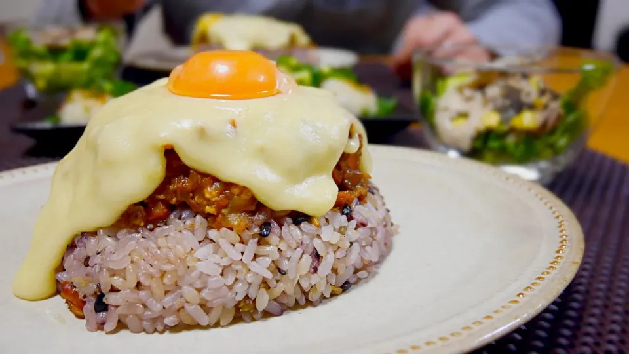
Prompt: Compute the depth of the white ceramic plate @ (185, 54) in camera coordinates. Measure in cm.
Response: 80.9cm

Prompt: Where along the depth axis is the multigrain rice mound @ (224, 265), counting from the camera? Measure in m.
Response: 0.343m

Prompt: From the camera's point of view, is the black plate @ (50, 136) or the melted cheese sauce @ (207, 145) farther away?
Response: the black plate

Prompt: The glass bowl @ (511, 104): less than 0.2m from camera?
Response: no

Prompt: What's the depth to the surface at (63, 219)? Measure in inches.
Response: 13.9in

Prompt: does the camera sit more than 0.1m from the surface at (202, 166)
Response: yes

